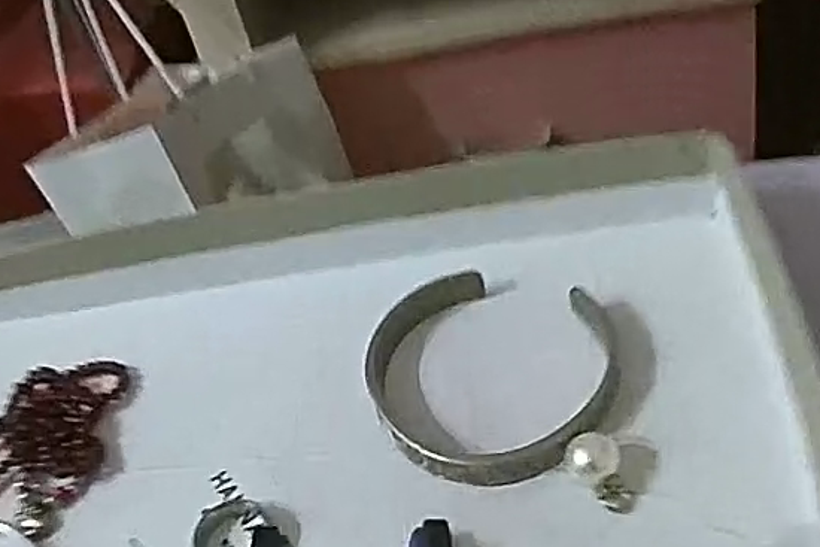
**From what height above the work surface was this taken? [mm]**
The camera is at 190 millimeters.

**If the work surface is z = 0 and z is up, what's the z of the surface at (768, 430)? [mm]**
It's 0 millimeters up.

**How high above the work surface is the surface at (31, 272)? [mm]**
It's 19 millimeters up.

